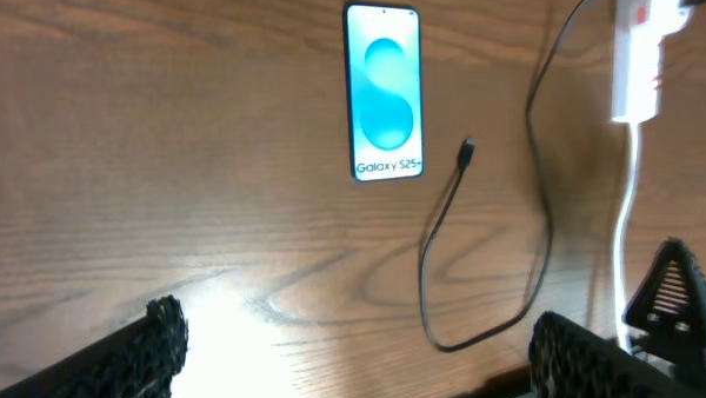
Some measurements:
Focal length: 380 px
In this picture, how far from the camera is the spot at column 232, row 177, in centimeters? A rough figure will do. Somewhere near 32 cm.
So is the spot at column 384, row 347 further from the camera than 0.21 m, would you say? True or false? True
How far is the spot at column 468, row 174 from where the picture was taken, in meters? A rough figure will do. Maybe 0.41 m.
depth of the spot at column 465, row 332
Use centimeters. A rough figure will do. 44 cm or so.
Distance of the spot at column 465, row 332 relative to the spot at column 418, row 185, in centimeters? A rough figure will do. It comes to 19 cm.
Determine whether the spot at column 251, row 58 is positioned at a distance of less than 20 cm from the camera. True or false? False
